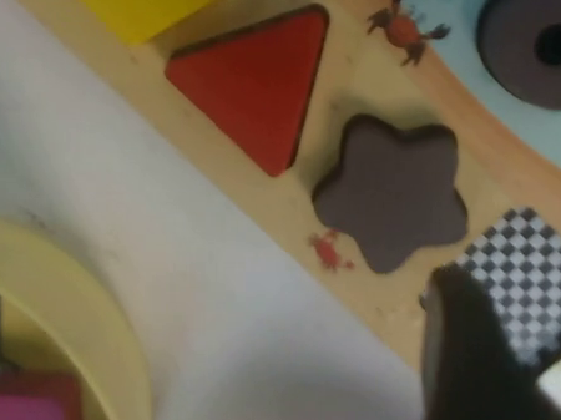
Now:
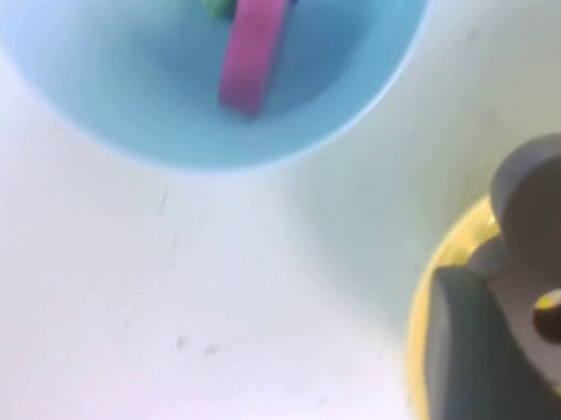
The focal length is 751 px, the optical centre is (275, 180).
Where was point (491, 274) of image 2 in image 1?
on the gripper
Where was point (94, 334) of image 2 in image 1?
out of view
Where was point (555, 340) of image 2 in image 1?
moved
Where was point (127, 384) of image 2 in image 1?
out of view
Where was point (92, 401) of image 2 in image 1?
out of view
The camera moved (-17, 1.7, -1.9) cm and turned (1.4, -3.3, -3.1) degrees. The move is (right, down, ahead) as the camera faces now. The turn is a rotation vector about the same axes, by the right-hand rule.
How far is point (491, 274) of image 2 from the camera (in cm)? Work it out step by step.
In image 1: it moves with the camera, so can't triangulate
Depth by eye ≈ 12.0 cm
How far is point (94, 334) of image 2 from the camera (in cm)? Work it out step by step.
In image 1: out of view, so can't triangulate
Depth by eye ≈ 27.8 cm
